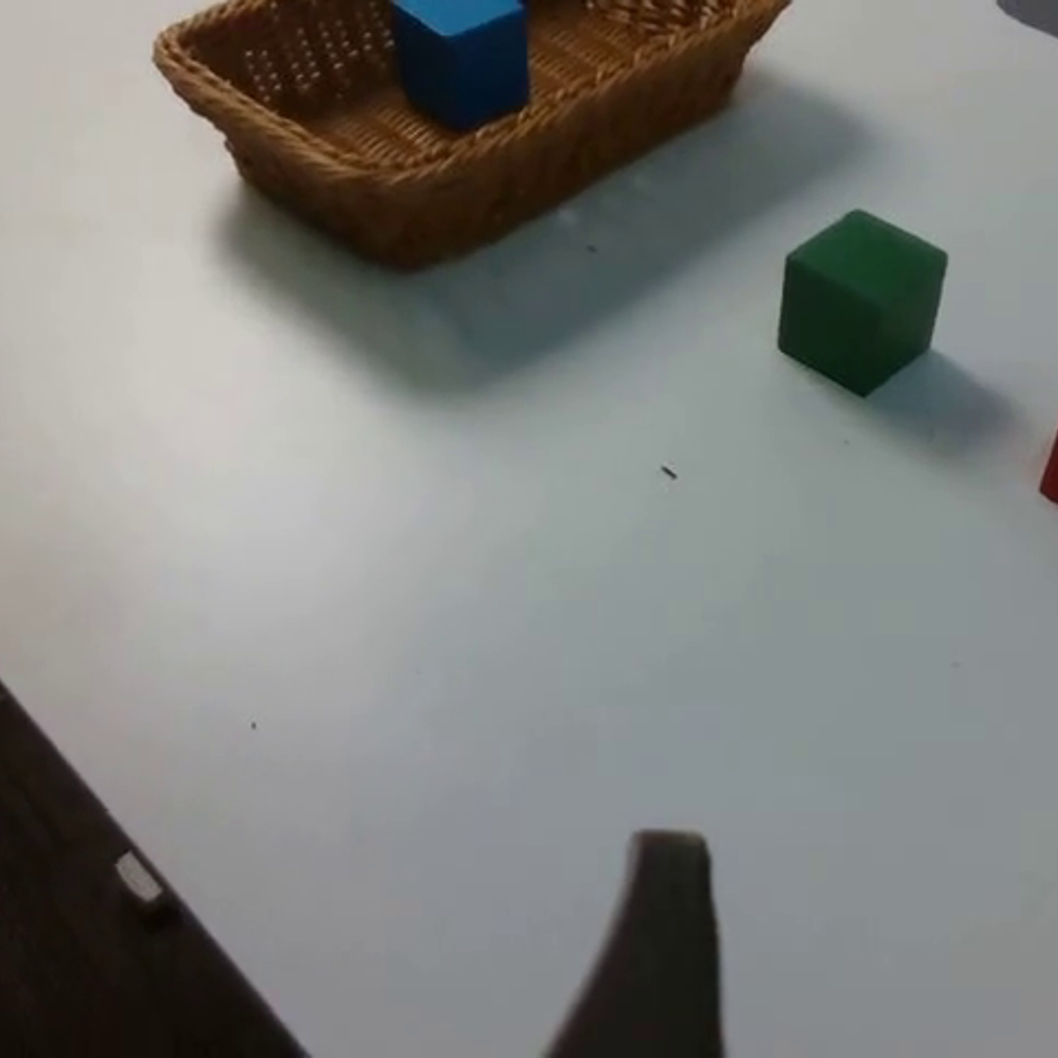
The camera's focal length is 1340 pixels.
Does the green cube seen at x=862, y=298 fit in 30 millimetres of space side to side?
No.
Which of the two, the blue cube seen at x=461, y=54 or the green cube seen at x=862, y=298, is further from the camera?
The blue cube.
how far apart the basket seen at x=444, y=157 and the blue cube seen at x=461, y=54
121 millimetres.
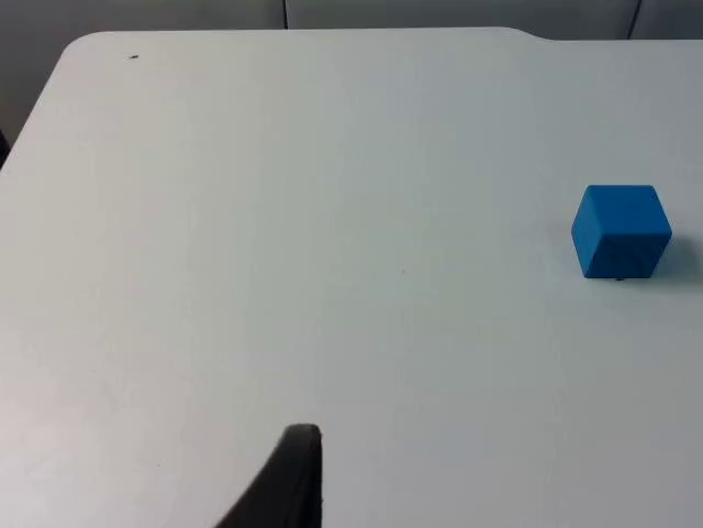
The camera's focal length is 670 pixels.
Does the blue cube seen at x=622, y=230 fit in 40 millimetres of space side to side?
No.
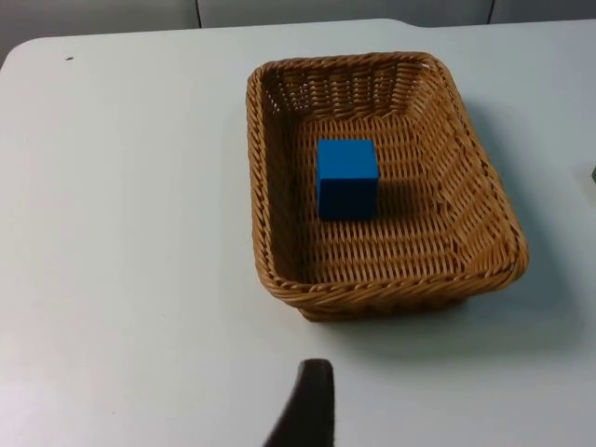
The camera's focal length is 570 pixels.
Does the basket seen at x=391, y=296 fit in 300 millimetres of space side to side?
Yes.
